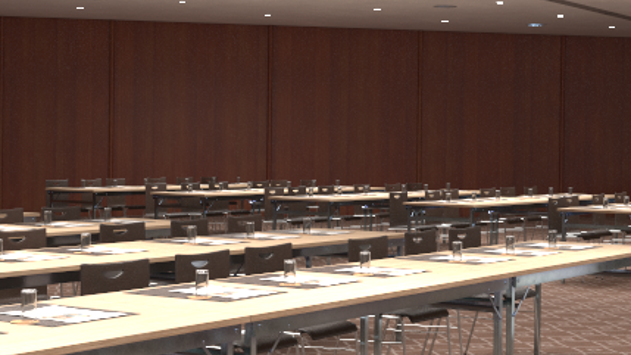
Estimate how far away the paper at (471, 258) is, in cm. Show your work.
Opposite edges: (429, 257), (510, 259)
Real size ≈ 47.7 cm
Size in pixels = √((510 − 429)² + (259 − 257)²) = 81 px
Focal length ≈ 1300 px
Depth = focal length × real size ÷ size in pixels = 1300 × 47.7 ÷ 81 = 765.6 cm
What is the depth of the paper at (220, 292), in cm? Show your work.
Opposite edges: (170, 287), (284, 293)
Real size ≈ 50.5 cm
Size in pixels = √((284 − 170)² + (293 − 287)²) = 114 px
Depth = focal length × real size ÷ size in pixels = 1300 × 50.5 ÷ 114 = 575.9 cm
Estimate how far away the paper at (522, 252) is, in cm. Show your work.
Opposite edges: (486, 253), (557, 253)
Real size ≈ 45.1 cm
Size in pixels = 557 − 486 = 71 px
Depth = focal length × real size ÷ size in pixels = 1300 × 45.1 ÷ 71 = 825.8 cm
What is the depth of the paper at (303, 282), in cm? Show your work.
Opposite edges: (258, 281), (356, 281)
Real size ≈ 47.7 cm
Size in pixels = 356 − 258 = 98 px
Depth = focal length × real size ÷ size in pixels = 1300 × 47.7 ÷ 98 = 632.8 cm
